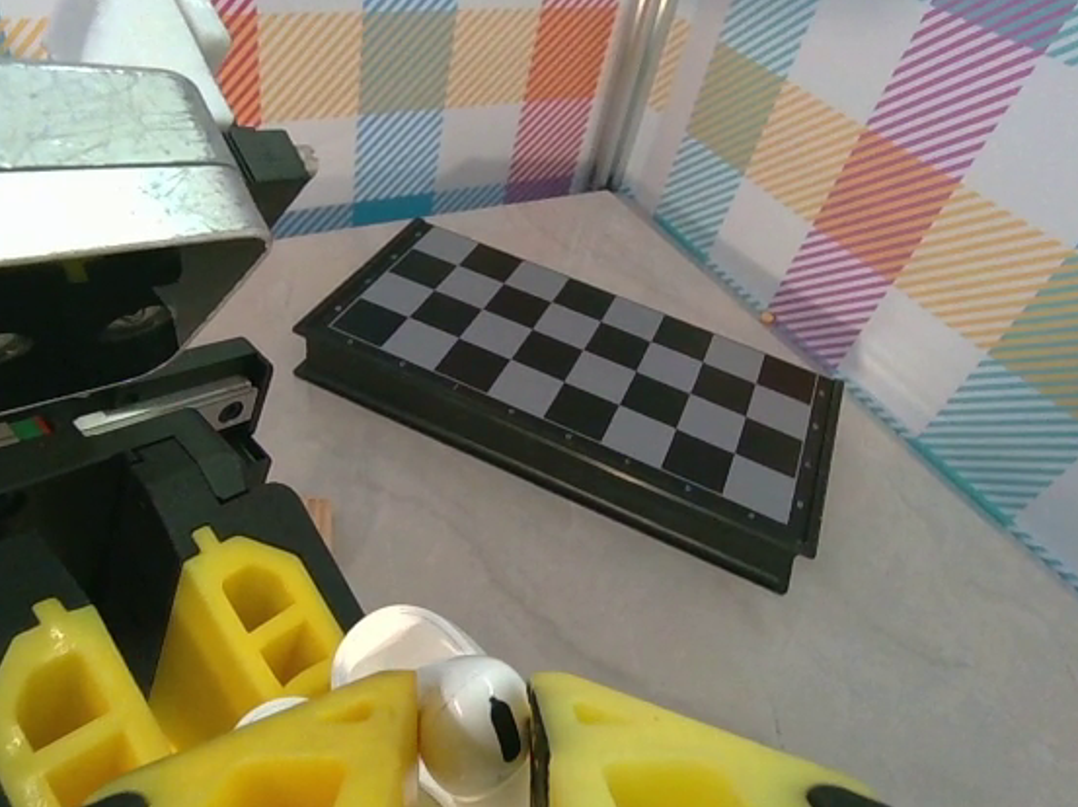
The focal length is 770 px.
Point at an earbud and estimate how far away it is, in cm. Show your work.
Pixel: (474, 698)
Edges: (472, 655), (476, 799)
Apparent size = sqrt((476 - 472)^2 + (799 - 655)^2) = 144 px
True size: about 1.6 cm
Depth = focal length * true size / apparent size = 770 * 1.6 / 144 = 8.6 cm
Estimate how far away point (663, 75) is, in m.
0.761
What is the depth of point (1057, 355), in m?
0.508
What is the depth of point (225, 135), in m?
0.102
